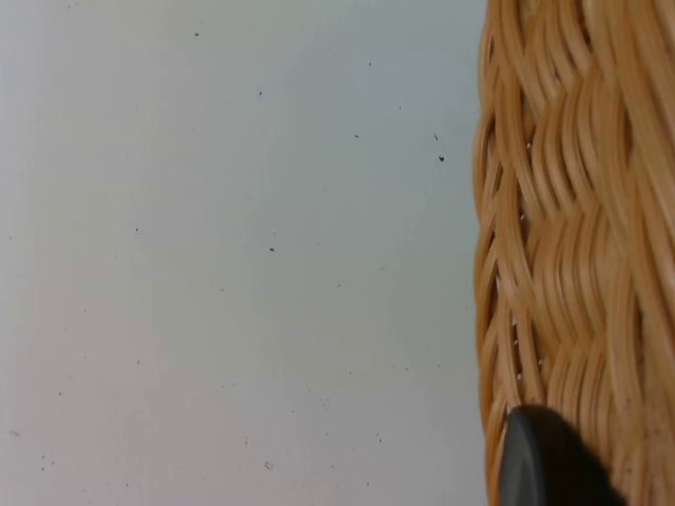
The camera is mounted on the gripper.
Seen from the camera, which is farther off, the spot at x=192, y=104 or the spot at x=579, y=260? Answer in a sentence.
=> The more distant is the spot at x=192, y=104.
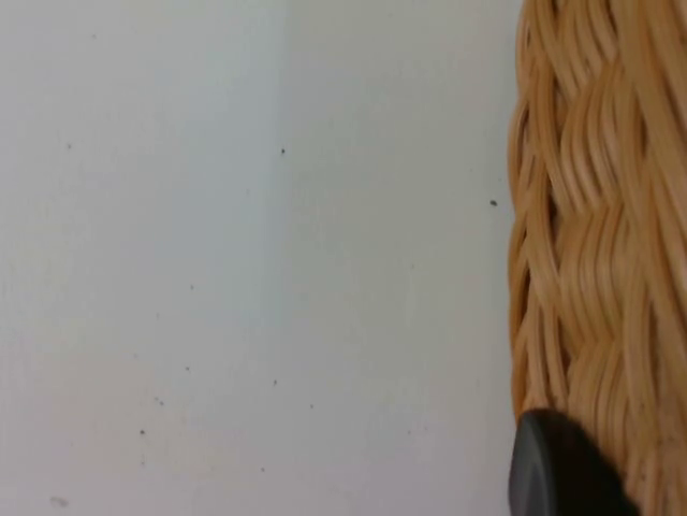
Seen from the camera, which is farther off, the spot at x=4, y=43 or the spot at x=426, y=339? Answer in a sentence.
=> The more distant is the spot at x=426, y=339.
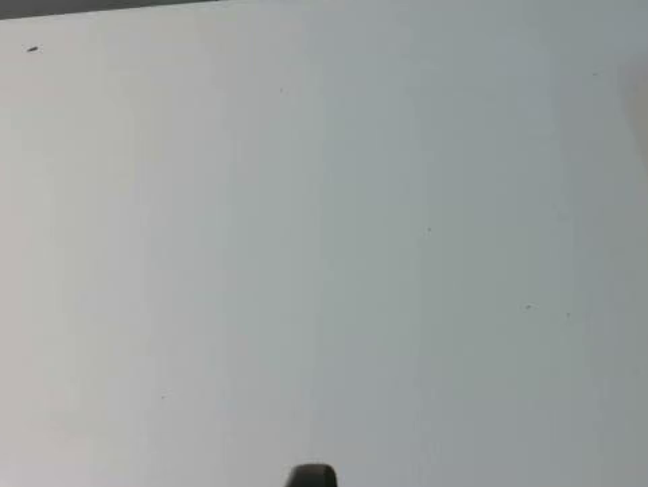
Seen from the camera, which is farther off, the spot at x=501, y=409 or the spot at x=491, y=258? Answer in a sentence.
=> The more distant is the spot at x=491, y=258.
